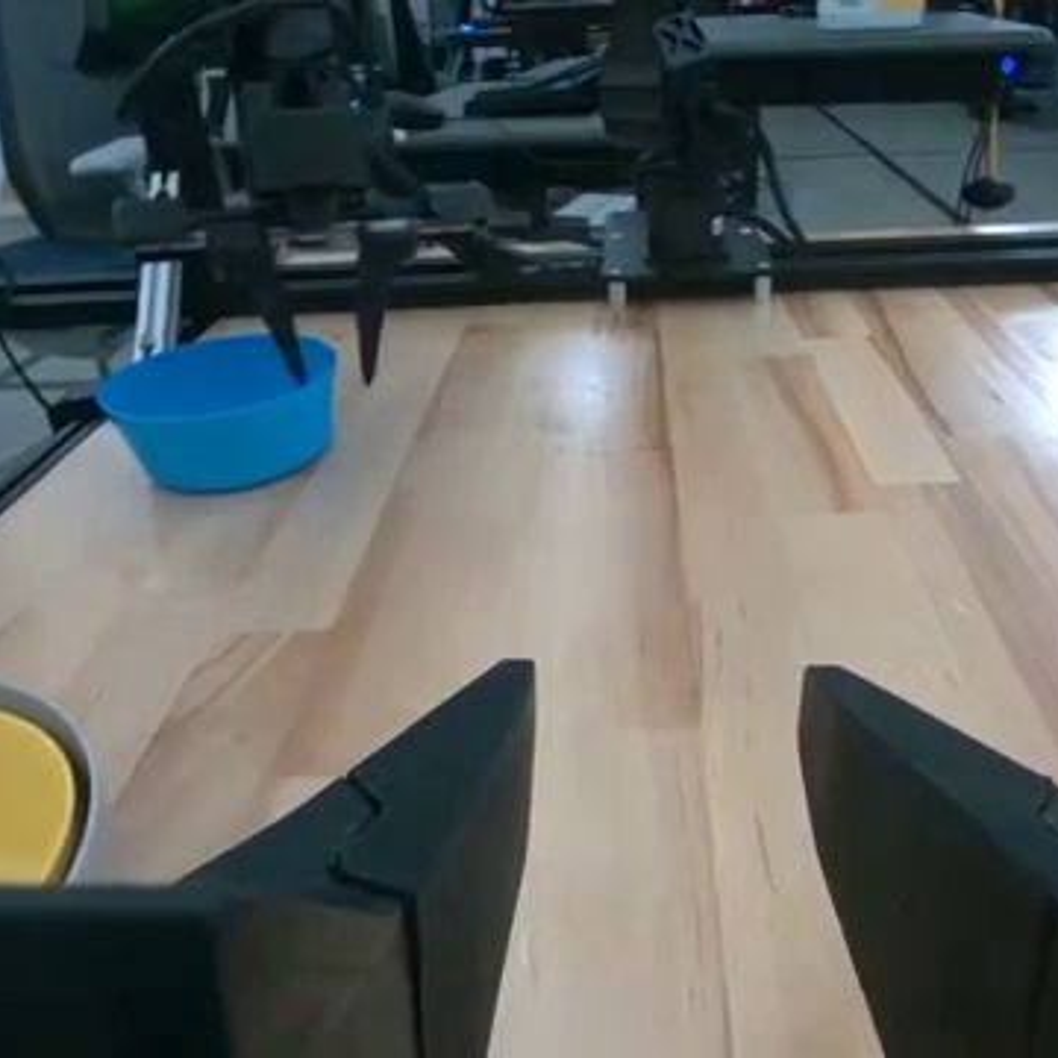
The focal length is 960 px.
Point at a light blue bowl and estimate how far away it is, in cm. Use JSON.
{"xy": [224, 424], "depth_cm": 45.5}
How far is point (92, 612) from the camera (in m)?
0.39
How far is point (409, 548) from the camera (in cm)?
42.4
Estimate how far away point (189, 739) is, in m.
0.32
